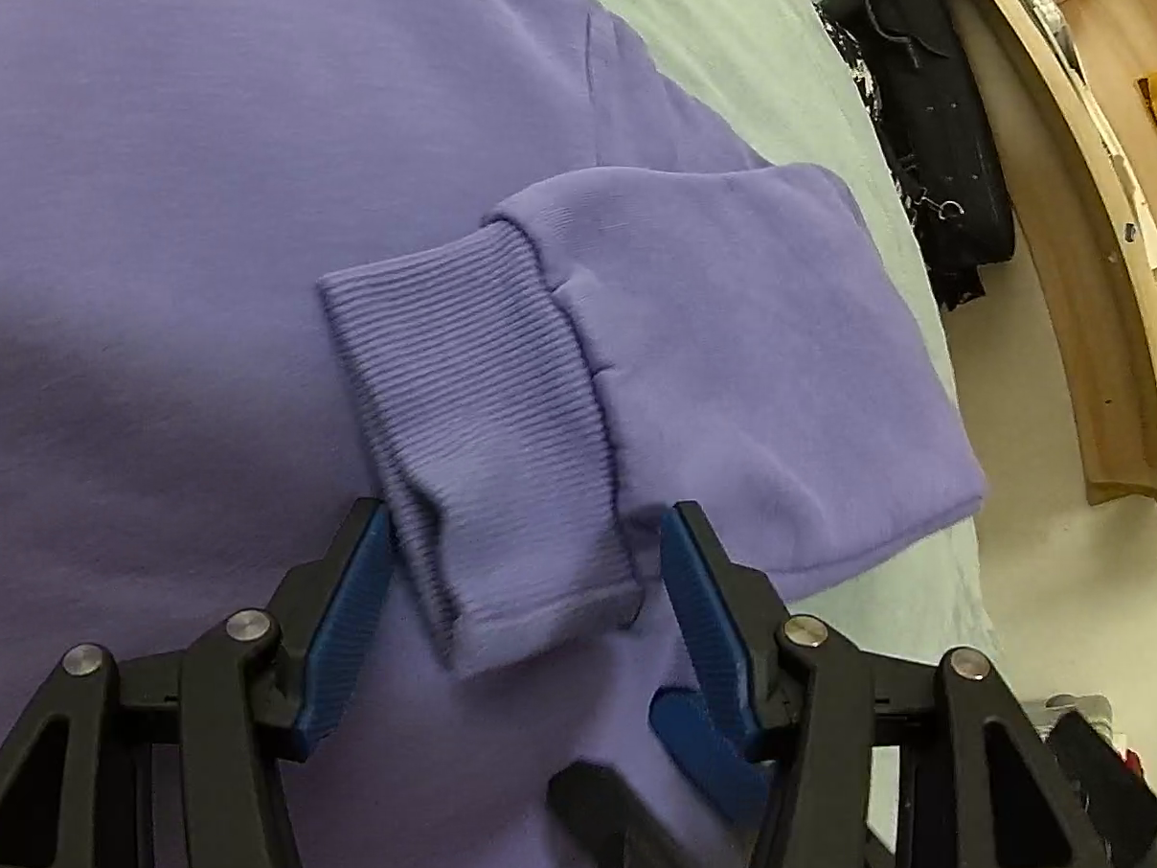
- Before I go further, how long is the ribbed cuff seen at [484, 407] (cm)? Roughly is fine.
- 9cm.
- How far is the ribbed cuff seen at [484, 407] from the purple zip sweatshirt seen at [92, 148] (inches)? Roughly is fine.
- 4in.
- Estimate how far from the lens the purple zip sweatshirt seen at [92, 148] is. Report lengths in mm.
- 84mm.
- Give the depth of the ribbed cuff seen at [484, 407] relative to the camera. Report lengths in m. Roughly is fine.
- 0.12m.
